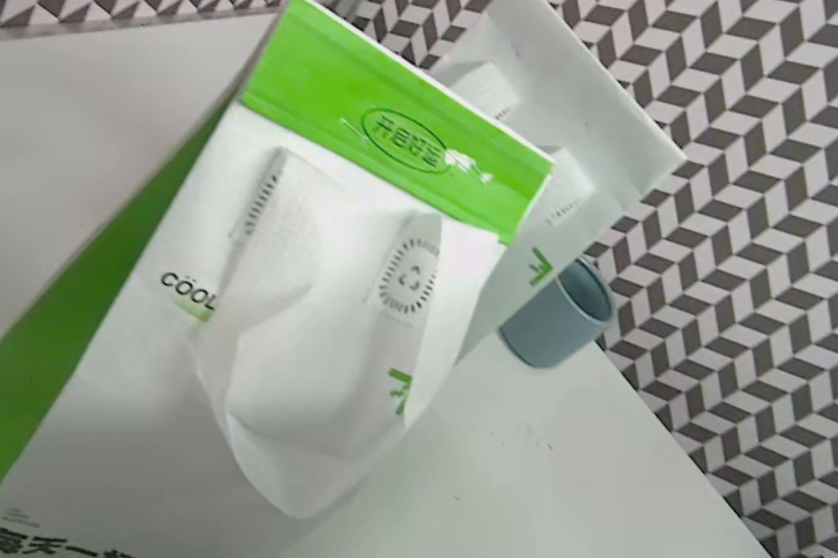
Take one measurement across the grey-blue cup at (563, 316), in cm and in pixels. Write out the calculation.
True size ≈ 9.6 cm
Edge pixels: (519, 359), (602, 281)
Size in pixels = √((602 − 519)² + (359 − 281)²) = 114 px
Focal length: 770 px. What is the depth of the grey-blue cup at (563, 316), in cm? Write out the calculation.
Distance from the camera = focal length × true size / size in pixels = 770 × 9.6 / 114 = 64.8 cm
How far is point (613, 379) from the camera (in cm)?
71.2
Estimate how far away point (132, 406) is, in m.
0.26
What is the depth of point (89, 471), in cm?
27.3
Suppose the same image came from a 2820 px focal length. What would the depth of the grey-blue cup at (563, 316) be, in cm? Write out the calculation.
Distance from the camera = focal length × true size / size in pixels = 2820 × 9.6 / 114 = 237.5 cm
